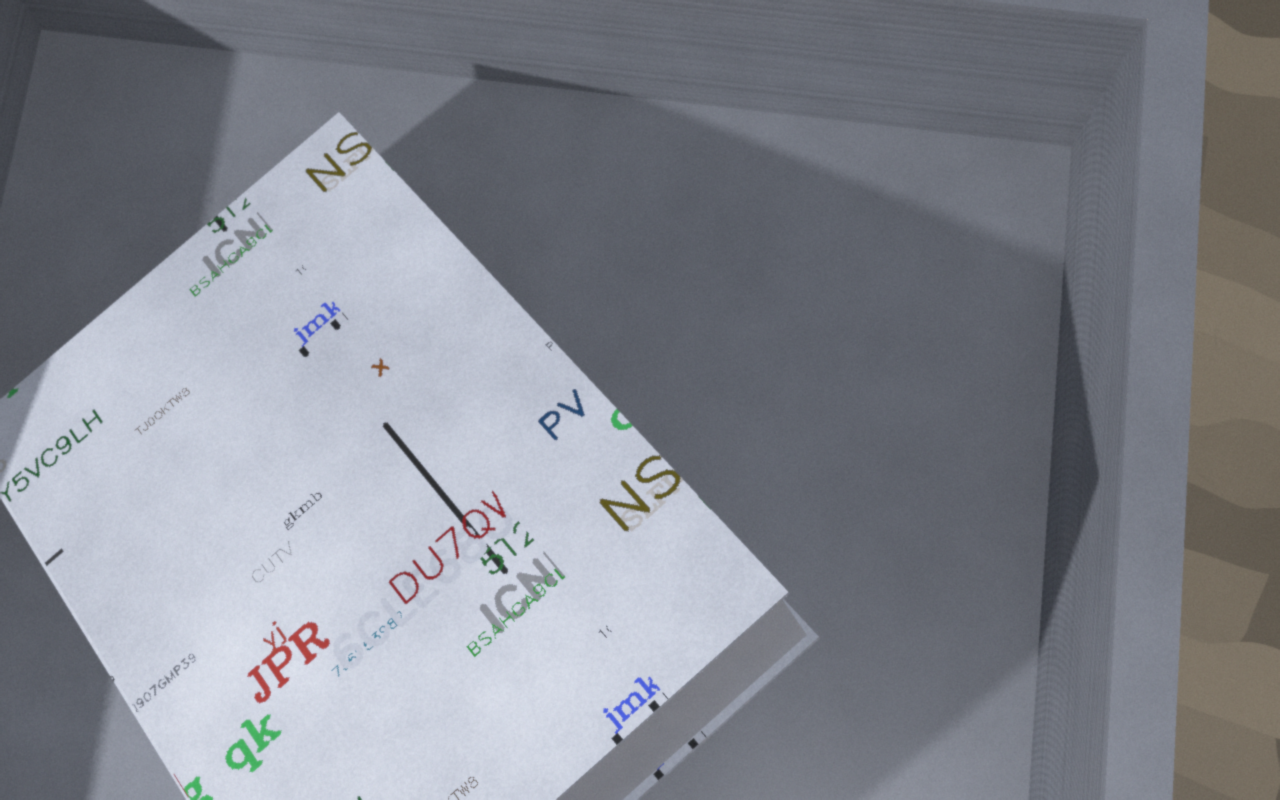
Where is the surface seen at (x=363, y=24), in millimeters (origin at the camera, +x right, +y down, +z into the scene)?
(-69, -94, 444)

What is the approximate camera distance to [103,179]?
0.460 metres

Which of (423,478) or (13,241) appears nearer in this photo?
(423,478)

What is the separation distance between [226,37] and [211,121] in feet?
0.072

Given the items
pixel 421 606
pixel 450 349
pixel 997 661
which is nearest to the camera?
pixel 421 606

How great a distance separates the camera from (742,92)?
17.93 inches

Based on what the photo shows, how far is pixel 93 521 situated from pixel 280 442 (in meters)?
0.047

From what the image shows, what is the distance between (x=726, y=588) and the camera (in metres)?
0.339

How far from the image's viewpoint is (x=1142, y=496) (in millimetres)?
366

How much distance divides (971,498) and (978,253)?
6.4 centimetres

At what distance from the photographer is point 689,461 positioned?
1.448ft

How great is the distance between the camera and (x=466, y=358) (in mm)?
382

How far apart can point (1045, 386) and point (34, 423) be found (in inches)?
9.65

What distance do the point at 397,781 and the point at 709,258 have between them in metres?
0.170

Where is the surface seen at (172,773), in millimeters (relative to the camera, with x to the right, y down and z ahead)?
(-95, 76, 360)

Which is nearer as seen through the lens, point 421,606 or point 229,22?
point 421,606

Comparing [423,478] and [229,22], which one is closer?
[423,478]

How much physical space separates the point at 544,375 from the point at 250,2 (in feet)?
0.452

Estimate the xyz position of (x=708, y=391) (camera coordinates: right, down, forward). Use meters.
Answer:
(0.017, -0.002, 0.446)

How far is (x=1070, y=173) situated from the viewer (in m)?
0.459

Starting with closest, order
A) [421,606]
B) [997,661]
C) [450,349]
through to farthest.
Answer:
[421,606]
[450,349]
[997,661]

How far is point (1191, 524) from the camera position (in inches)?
17.34

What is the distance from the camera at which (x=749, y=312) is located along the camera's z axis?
45.1 cm
